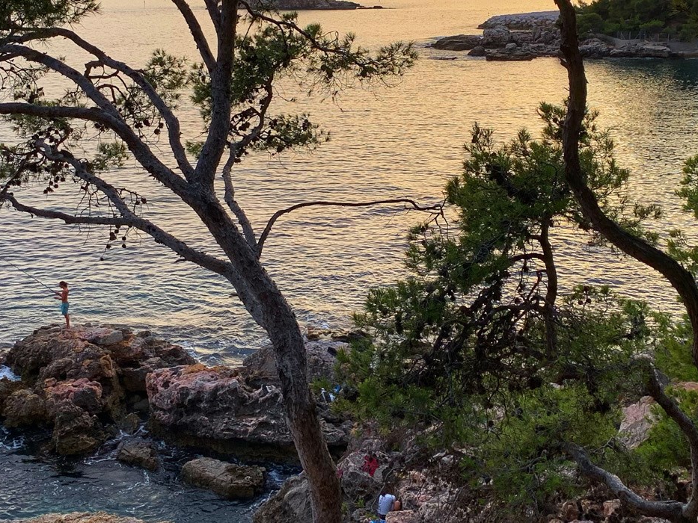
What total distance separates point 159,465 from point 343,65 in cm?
1085

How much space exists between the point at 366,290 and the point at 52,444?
418 inches

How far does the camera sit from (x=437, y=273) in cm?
1028

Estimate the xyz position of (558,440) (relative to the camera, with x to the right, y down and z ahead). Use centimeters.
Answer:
(217, 185, 973)

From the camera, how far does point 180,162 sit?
29.3 ft

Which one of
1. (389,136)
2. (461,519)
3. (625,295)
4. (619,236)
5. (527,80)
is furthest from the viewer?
(527,80)

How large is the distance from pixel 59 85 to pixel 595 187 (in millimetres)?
53285

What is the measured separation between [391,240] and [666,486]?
19.7m

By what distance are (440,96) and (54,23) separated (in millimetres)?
53188

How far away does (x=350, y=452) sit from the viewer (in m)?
17.3

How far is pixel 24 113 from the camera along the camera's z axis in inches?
336

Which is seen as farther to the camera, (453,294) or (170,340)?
(170,340)

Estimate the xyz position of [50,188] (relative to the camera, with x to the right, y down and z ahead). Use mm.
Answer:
(-2939, -718, 9225)

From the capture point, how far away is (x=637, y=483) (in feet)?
38.9

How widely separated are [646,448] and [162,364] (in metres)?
12.9

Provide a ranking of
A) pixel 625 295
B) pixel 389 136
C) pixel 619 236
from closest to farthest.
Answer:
pixel 619 236
pixel 625 295
pixel 389 136

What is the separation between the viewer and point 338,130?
49.0 m

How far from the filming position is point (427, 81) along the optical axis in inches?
2725

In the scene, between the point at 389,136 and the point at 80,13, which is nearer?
the point at 80,13

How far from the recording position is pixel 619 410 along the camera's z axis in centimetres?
1105

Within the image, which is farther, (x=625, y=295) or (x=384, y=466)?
(x=625, y=295)

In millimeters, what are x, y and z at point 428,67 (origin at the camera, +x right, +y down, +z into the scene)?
(6562, -16078, 77791)

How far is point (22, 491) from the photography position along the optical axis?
17526mm
